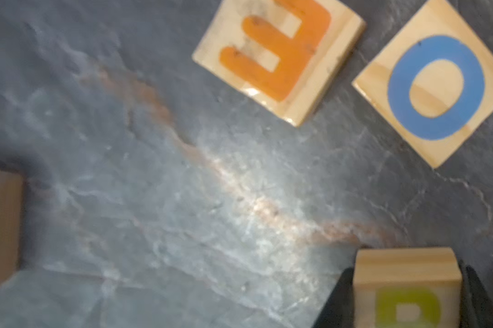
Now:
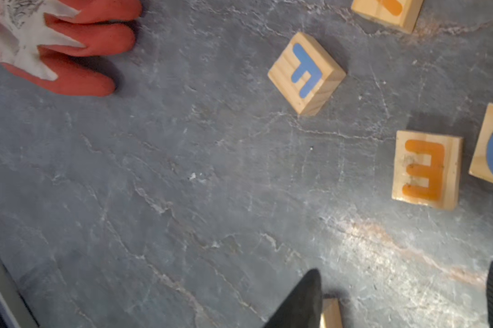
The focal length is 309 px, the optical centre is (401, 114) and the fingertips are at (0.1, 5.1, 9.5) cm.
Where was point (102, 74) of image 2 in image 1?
out of view
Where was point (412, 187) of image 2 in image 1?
[241, 57]
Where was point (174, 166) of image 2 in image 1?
out of view
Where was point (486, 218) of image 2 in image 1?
[344, 154]
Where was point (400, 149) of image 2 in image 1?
out of view
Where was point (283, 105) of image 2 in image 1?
out of view
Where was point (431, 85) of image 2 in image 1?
out of view
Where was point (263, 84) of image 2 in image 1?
out of view
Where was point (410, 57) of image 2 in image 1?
out of view
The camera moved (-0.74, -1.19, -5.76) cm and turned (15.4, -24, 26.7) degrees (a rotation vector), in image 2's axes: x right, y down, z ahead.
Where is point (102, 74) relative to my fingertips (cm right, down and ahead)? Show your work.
In image 1: out of view, so can't triangulate
Depth by eye ≈ 21.8 cm
Right of the camera ≈ -21.2 cm
Down from the camera ≈ -2.7 cm
Offset = (right, down, depth) - fingertips = (-21.2, -2.7, 21.8) - (0.1, 5.1, 9.5) = (-21.3, -7.8, 12.3) cm
Between the fingers? no
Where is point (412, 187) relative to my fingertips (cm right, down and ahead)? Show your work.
In image 1: (241, 57)
Lens distortion: small
With the camera's turn undone = (241, 57) rotated by (-15.4, 24, -26.7) degrees = (389, 183)
Disparity in x = 389 - 412 = -23 px
Pixels from centre = 389 - 401 = -12 px
Depth = (focal length · move right - pixels from centre · move ahead) / disparity = (309 · (-0.74) - (-12) · (-5.76)) / (-23) = (-228.66 - 69.12) / (-23) = -297.78 / (-23) = 12.9 cm
Right of the camera ≈ 0.5 cm
Down from the camera ≈ 2.8 cm
Offset = (right, down, depth) - fingertips = (0.5, 2.8, 12.9) - (0.1, 5.1, 9.5) = (0.4, -2.3, 3.4) cm
Between the fingers? no
